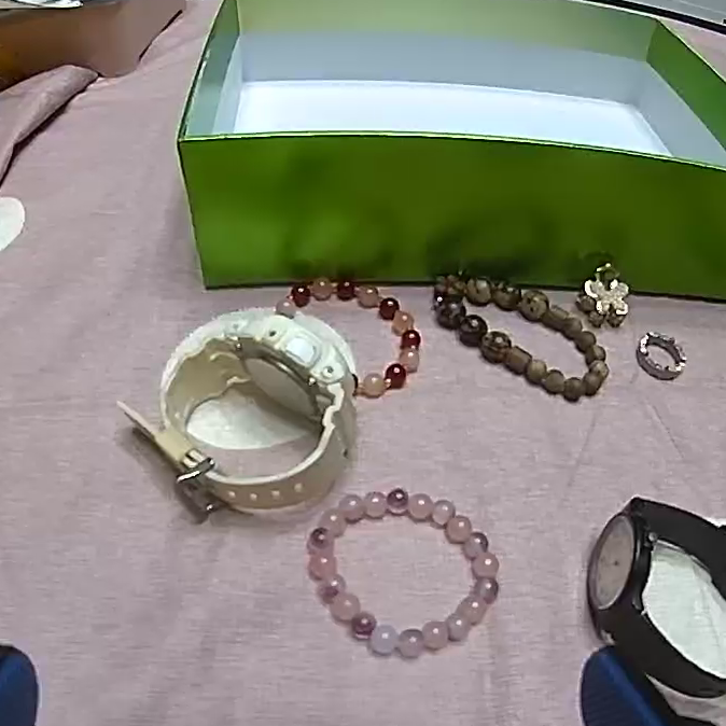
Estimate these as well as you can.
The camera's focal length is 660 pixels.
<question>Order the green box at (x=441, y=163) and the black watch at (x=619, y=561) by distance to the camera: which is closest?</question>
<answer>black watch</answer>
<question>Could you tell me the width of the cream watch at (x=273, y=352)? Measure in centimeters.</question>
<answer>6.4</answer>
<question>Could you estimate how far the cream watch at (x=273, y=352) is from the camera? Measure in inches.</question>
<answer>8.1</answer>
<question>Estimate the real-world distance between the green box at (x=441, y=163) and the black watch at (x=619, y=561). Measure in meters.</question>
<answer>0.151</answer>
